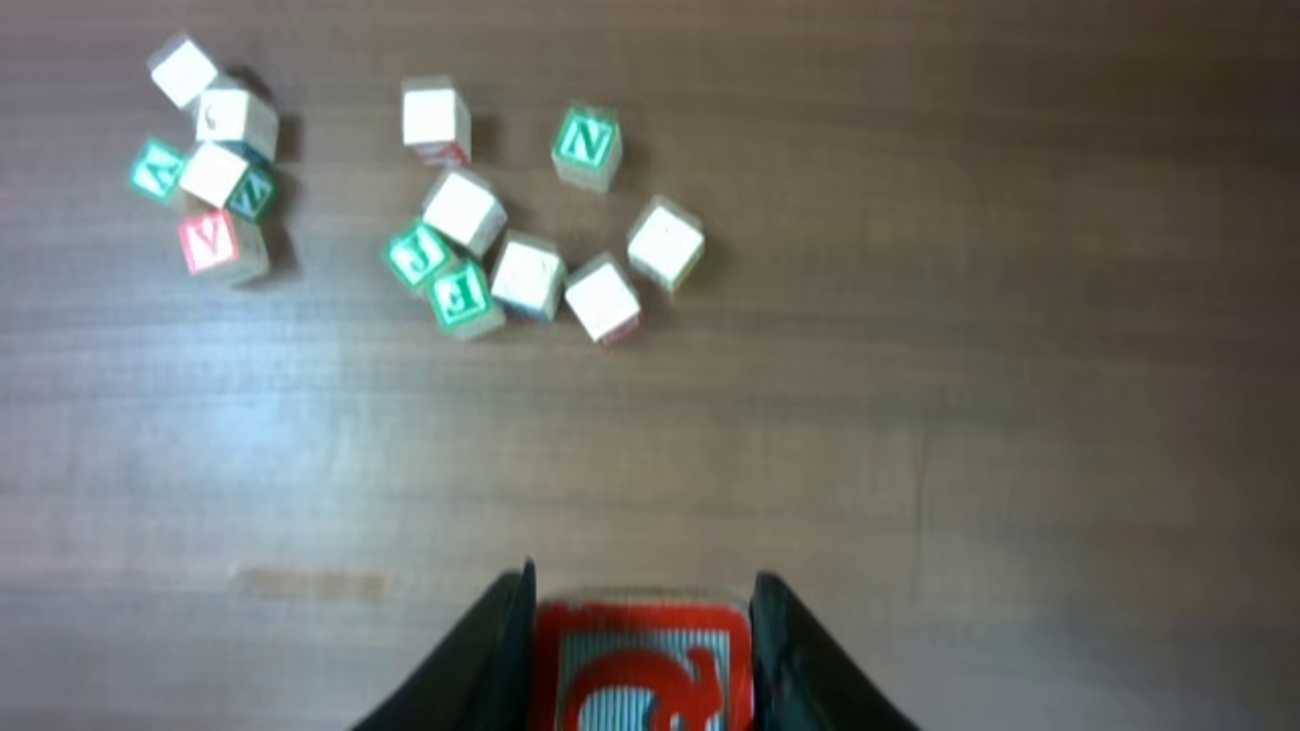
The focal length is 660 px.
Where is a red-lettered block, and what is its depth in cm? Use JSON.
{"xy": [224, 244], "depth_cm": 35.9}
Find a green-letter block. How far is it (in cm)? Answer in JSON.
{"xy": [159, 163], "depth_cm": 36.6}
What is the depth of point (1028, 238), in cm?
36.9
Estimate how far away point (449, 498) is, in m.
0.364
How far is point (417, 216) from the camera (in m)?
0.387
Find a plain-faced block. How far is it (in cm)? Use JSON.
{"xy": [462, 206], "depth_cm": 35.6}
